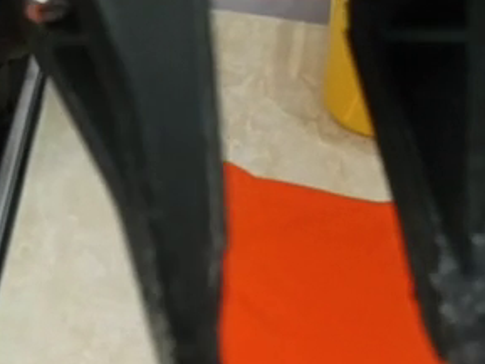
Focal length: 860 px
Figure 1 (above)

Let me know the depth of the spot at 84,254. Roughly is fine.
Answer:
57 cm.
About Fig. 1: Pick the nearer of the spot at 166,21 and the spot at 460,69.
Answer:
The spot at 166,21.
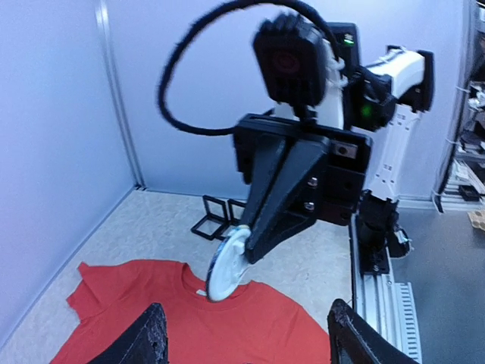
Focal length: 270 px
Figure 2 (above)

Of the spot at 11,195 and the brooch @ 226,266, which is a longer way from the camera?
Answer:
The spot at 11,195.
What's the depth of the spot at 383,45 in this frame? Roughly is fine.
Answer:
53 cm.
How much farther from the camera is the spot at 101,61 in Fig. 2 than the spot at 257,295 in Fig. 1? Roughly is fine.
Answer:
12 cm.
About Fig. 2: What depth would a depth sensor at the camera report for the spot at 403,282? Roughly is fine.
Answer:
48 cm.
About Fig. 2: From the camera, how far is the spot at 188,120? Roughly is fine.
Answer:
78 cm.
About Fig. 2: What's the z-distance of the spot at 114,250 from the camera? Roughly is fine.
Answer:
64 cm.
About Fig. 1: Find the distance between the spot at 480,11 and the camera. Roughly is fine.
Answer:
10 cm.
